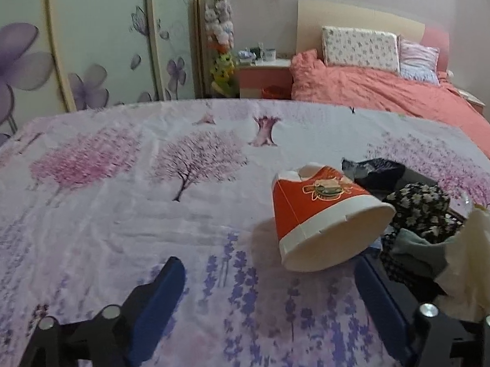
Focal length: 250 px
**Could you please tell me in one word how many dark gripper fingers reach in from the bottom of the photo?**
Two

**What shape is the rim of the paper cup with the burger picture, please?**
Round, like a circle.

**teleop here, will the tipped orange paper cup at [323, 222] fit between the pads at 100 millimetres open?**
Yes.

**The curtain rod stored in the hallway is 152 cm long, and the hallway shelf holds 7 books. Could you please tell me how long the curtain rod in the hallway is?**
The curtain rod is 152 cm long.

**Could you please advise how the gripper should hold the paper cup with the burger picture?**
Gently, without crushing it.

